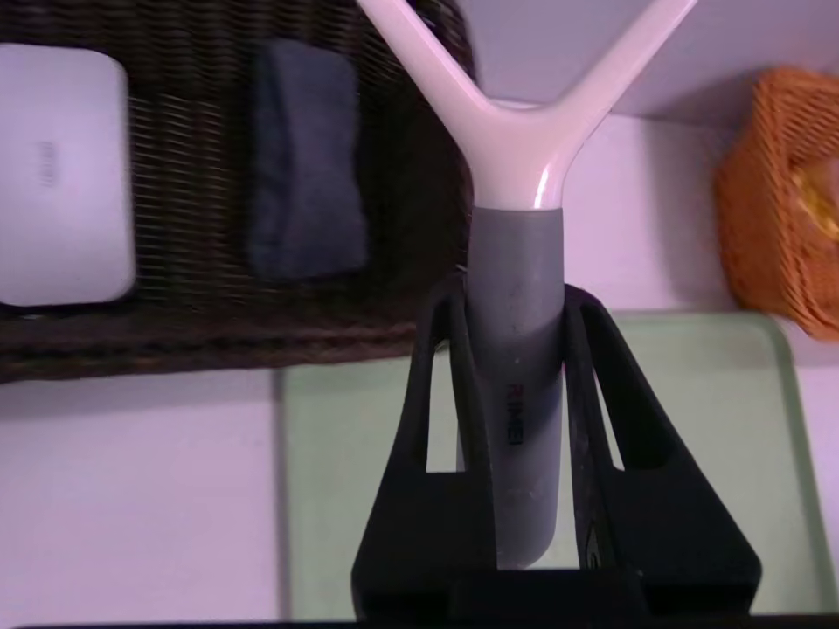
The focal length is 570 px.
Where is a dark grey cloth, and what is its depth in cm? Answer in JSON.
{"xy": [307, 238], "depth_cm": 28.6}
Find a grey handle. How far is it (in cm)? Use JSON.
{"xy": [516, 238], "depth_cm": 10.8}
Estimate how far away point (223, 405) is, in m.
0.314
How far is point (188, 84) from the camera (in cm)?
32.5
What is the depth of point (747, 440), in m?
0.427
